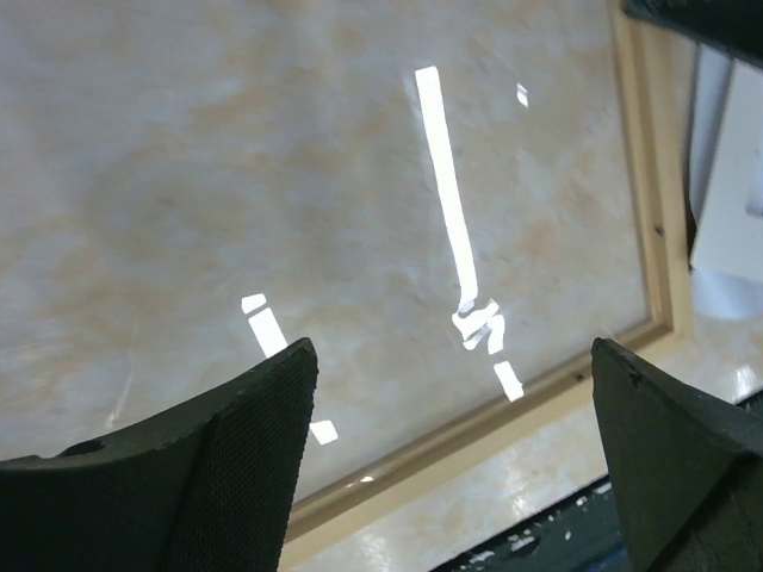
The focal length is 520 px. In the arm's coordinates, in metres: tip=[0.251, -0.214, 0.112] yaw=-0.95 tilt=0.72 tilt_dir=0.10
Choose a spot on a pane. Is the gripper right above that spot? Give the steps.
Pane: pixel (205, 209)
Where the gripper would land: (368, 277)
Error right in the picture ≈ -0.064 m
Error up in the picture ≈ 0.034 m
Picture right, in the arm's axes = (cos(yaw), sin(yaw)) = (cos(-0.95), sin(-0.95)) = (0.582, -0.813)
Picture up, in the arm's axes = (-sin(yaw), cos(yaw)) = (0.813, 0.582)
Move = error right × picture right + error up × picture up = -0.064 × (0.582, -0.813) + 0.034 × (0.813, 0.582) = (-0.010, 0.072) m
New position = tip + move = (0.251, -0.214) + (-0.010, 0.072) = (0.241, -0.142) m
Distance to move = √((-0.010)² + 0.072²) = 0.073 m
Lined up (within 0.02 m)? 0.073 ≥ 0.02, so no
